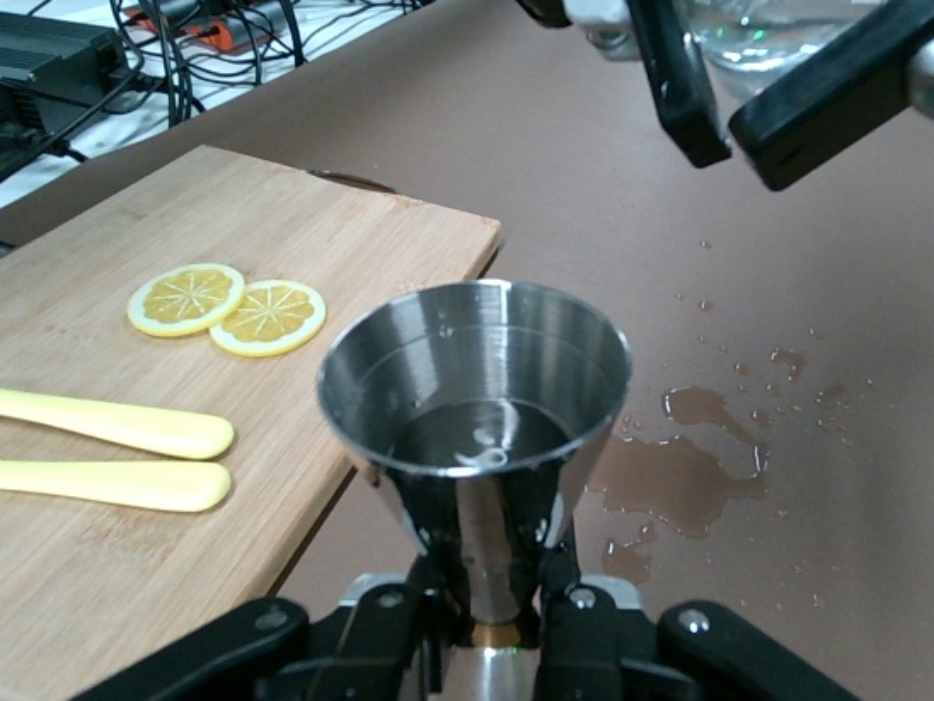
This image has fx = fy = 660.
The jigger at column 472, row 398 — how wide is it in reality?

4.6 centimetres

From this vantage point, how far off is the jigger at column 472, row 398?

13.0 centimetres

